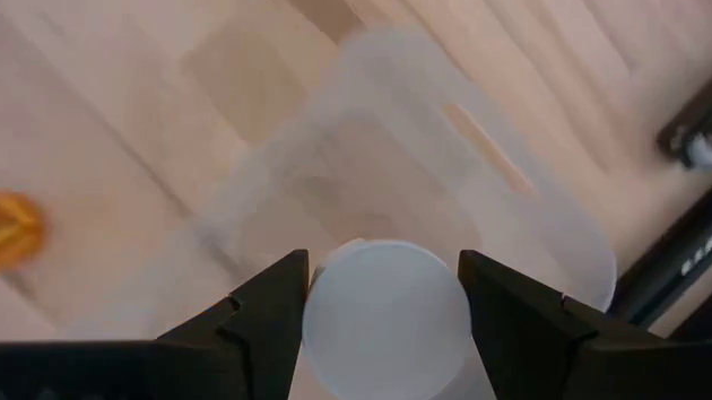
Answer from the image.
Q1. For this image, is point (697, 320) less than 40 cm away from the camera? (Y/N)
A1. Y

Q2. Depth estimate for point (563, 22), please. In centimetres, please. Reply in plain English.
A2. The camera sees point (563, 22) at a depth of 22.3 cm.

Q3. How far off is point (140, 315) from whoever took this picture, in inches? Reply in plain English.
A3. Point (140, 315) has a depth from the camera of 7.8 in.

